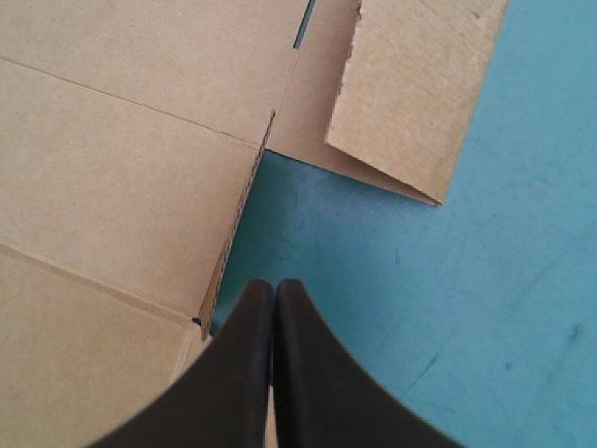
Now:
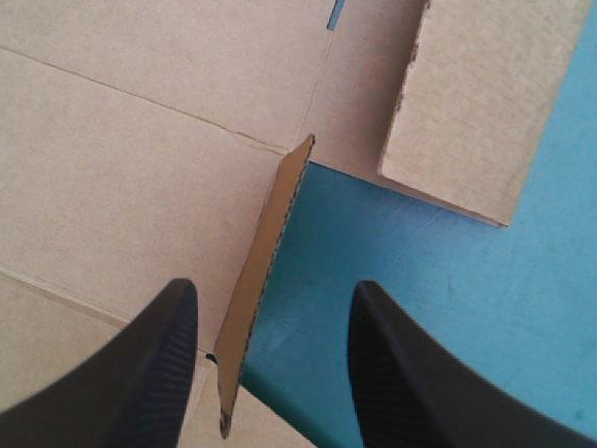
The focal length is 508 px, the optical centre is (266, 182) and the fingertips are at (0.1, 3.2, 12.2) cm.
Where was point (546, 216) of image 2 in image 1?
[474, 196]
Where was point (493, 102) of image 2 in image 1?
[418, 96]
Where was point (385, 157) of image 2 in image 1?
[329, 130]
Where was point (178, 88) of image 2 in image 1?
[173, 97]
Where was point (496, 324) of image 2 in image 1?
[436, 289]
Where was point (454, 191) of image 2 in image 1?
[389, 164]
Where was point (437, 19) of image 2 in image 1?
[367, 28]
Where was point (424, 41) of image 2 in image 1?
[357, 44]
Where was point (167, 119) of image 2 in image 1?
[163, 122]
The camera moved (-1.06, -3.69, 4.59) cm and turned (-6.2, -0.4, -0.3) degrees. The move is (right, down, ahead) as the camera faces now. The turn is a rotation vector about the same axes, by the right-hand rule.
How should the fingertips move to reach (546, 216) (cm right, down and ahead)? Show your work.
Match in image 1: (474, 196)
Lens distortion: small
With the camera's turn undone = (474, 196) rotated by (6.2, 0.4, 0.3) degrees = (479, 142)
Parallax in y = 142 - 216 = -74 px
Pixels from centre = 142 - 182 = -40 px
Depth = (focal length * move down - pixels from centre * move ahead) / parallax = (508 * (-3.69) - (-40) * 4.59) / (-74) = (-1874.52 - (-183.6)) / (-74) = -1690.92 / (-74) = 22.9 cm
Right of the camera ~ 12.5 cm
Down from the camera ~ 1.5 cm
Offset = (right, down, depth) - fingertips = (12.5, 1.5, 22.9) - (0.1, 3.2, 12.2) = (12.4, -1.7, 10.7) cm
Would the fingertips close on that exact spot? no
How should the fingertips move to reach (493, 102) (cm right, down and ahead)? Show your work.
Match in image 1: (418, 96)
Lens distortion: small
With the camera's turn undone = (418, 96) rotated by (6.2, 0.4, 0.3) degrees = (426, 39)
Parallax in x = 426 - 493 = -67 px
Pixels from centre = 426 - 266 = 160 px
Depth = (focal length * move right - pixels from centre * move ahead) / parallax = (508 * (-1.06) - 160 * 4.59) / (-67) = (-538.48 - 734.4) / (-67) = -1272.88 / (-67) = 19.0 cm
Right of the camera = (x - centre x) * depth / focal length = (493 - 266) * 19.0 / 508 = 8.5 cm
Down from the camera = (y - centre y) * depth / focal length = (102 - 182) * 19.0 / 508 = -3.0 cm
Offset = (right, down, depth) - fingertips = (8.5, -3.0, 19.0) - (0.1, 3.2, 12.2) = (8.4, -6.2, 6.8) cm
Would the fingertips close on that exact spot? no
